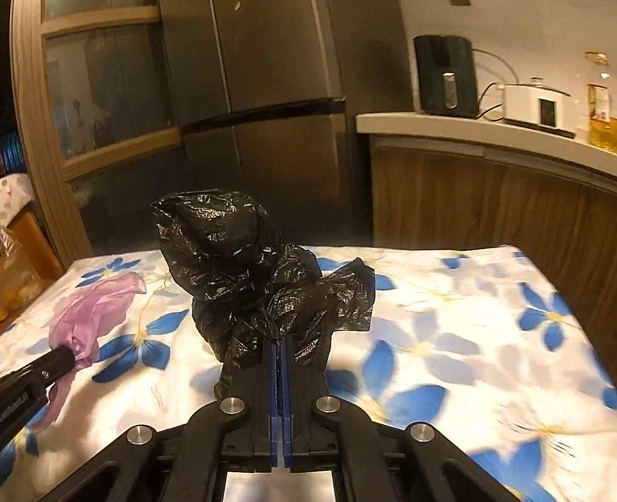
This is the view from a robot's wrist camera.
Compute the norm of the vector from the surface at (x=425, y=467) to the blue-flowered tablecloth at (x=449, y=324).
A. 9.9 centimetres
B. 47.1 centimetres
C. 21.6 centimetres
C.
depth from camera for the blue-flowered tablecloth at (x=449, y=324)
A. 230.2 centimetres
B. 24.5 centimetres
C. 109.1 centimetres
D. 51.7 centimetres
B.
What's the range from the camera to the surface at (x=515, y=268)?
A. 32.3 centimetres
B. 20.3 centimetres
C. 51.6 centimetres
A.
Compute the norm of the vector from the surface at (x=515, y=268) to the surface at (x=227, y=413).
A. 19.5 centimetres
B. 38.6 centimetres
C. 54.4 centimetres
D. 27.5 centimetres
B.
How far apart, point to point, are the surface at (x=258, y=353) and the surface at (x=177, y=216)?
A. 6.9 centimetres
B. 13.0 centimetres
A.
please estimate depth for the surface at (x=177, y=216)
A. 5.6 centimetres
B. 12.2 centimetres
B.
